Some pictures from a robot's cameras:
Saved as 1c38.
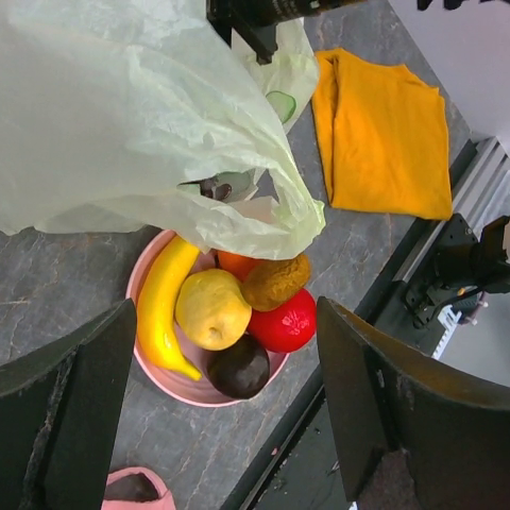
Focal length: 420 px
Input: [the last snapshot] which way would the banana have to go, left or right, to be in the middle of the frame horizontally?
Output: right
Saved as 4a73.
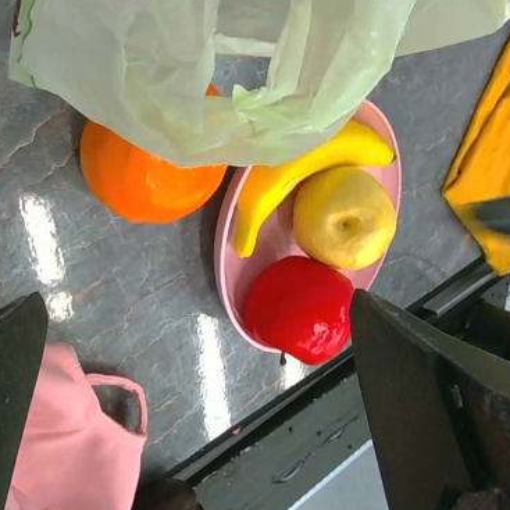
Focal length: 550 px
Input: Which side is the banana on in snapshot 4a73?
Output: right
